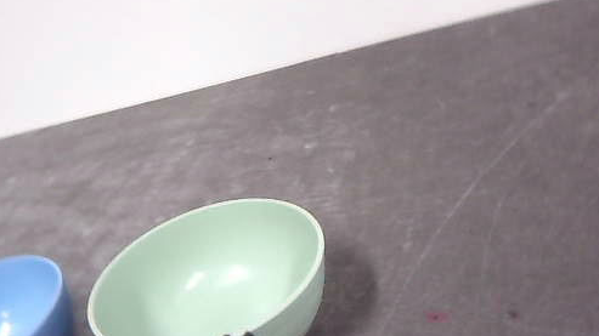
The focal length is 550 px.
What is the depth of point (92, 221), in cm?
53.5
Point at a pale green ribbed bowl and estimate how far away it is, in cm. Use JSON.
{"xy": [210, 288], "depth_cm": 35.9}
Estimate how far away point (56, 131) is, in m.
0.84
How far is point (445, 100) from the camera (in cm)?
50.8
